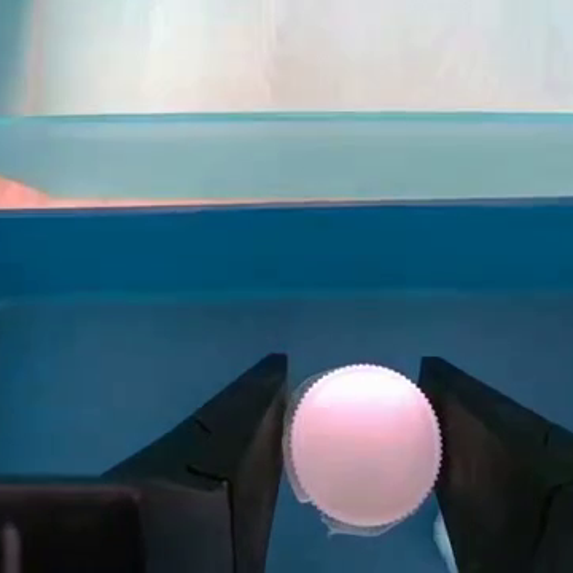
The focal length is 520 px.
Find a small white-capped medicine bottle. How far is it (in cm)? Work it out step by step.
Position in the image: (363, 446)
Edges: (284, 450), (441, 450)
Size in the image = 441 - 284 = 157 px
Physical size ≈ 2.6 cm
Depth = focal length · physical size / size in the image = 520 · 2.6 / 157 = 8.6 cm
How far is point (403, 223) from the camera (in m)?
0.12
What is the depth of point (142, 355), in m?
0.16
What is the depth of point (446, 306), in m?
0.16
